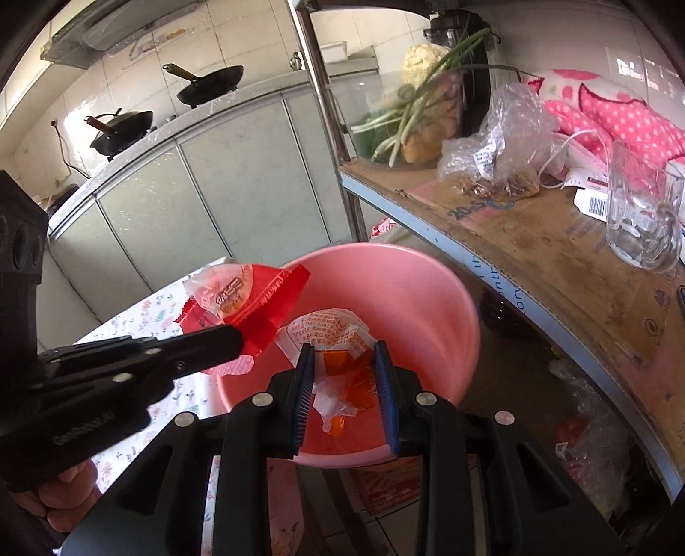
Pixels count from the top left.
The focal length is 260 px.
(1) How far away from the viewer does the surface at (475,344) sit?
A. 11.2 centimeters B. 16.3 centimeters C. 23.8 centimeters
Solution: B
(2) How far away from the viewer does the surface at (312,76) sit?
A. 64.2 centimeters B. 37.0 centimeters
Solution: B
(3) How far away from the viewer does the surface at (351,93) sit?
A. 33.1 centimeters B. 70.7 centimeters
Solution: A
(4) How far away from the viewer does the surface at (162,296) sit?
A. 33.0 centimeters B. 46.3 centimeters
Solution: A
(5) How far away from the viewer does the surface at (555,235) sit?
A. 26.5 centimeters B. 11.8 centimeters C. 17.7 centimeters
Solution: C
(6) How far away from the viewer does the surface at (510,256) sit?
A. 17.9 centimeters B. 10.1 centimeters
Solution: A
